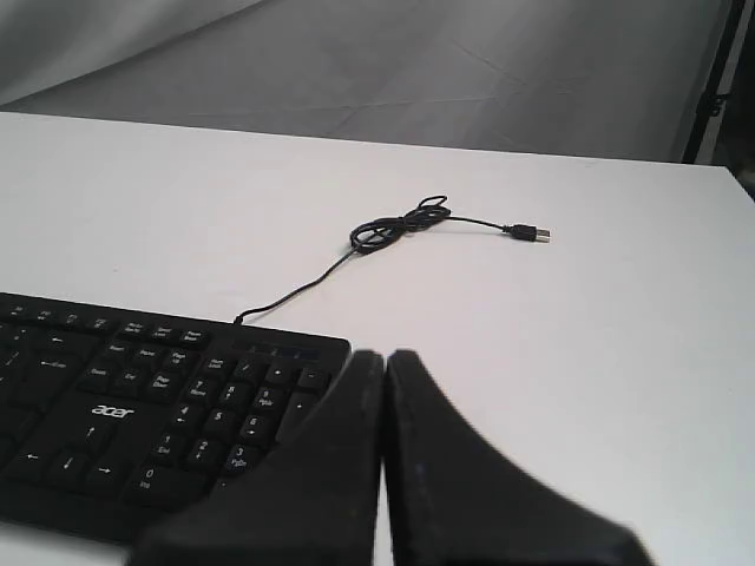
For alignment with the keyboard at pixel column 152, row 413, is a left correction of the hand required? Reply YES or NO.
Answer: YES
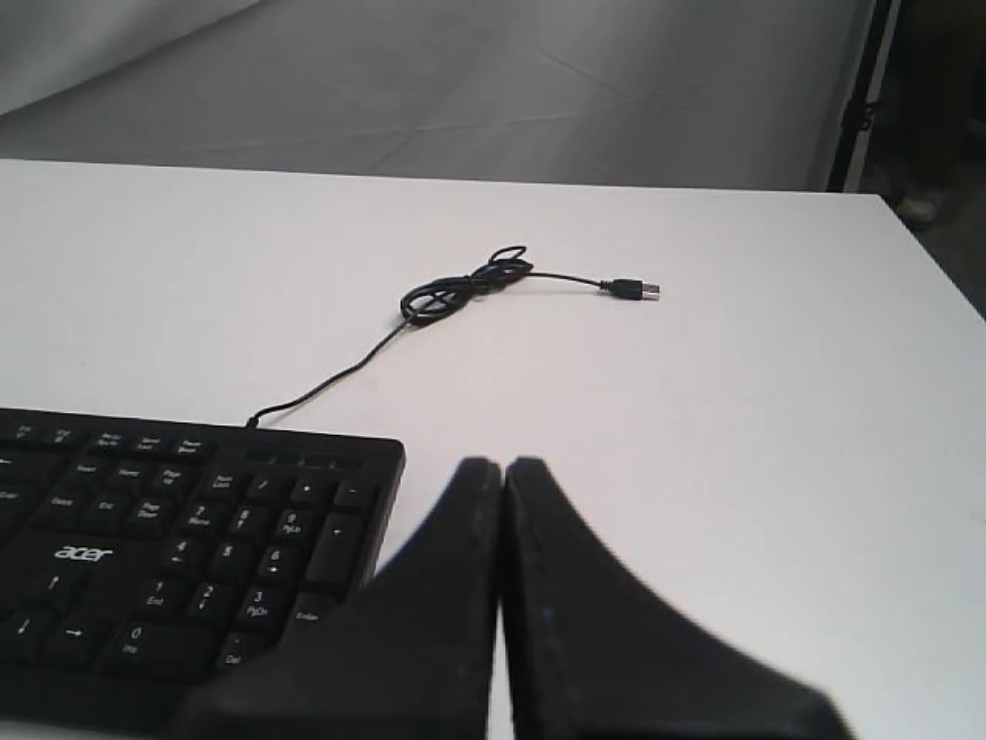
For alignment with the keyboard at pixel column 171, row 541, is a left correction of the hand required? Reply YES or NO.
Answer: YES
